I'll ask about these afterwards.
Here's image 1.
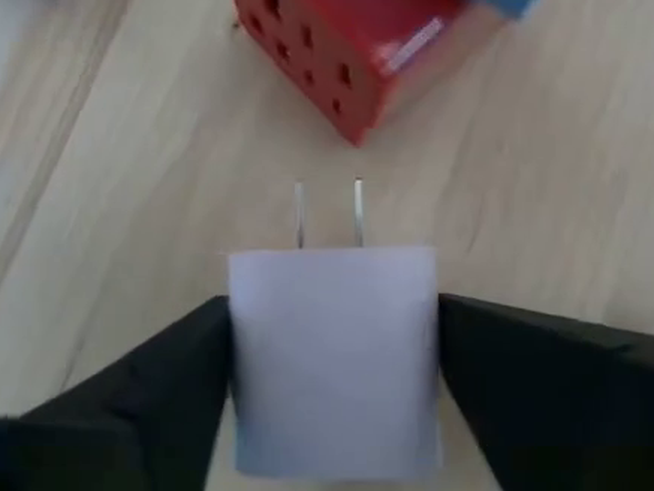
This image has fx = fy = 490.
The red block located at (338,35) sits 7.9 centimetres from the camera.
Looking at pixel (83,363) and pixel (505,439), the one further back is pixel (83,363).
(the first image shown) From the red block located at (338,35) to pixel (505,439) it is 7.1 centimetres.
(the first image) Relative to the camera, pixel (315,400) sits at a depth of 9.3 centimetres.
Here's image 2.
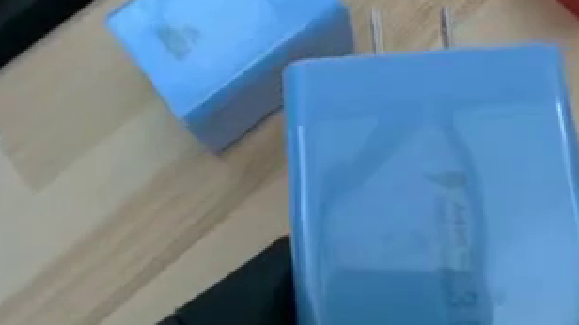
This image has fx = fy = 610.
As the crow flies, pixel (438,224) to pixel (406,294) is 1.0 centimetres.
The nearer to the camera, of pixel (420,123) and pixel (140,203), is pixel (420,123).
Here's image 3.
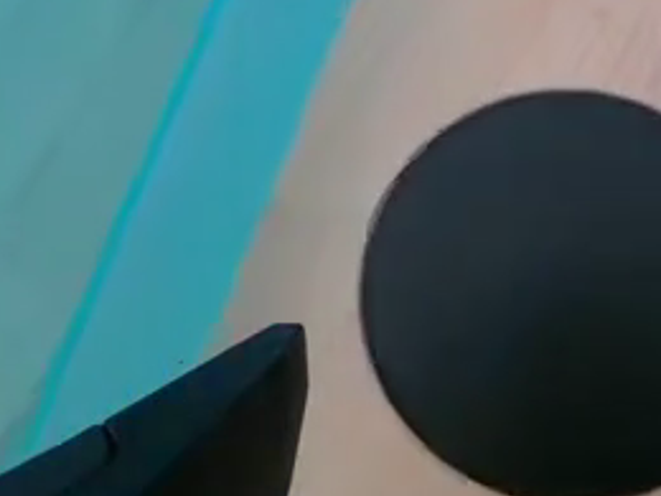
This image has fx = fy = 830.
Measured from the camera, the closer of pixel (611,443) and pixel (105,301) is pixel (611,443).
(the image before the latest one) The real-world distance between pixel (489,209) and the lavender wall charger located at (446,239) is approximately 0.7 centimetres.
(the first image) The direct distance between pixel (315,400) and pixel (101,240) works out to 6.9 centimetres.
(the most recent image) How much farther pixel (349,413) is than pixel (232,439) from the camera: 10.5 centimetres.
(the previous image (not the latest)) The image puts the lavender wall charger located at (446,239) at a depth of 8.1 centimetres.
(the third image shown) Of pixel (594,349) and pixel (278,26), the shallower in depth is pixel (594,349).
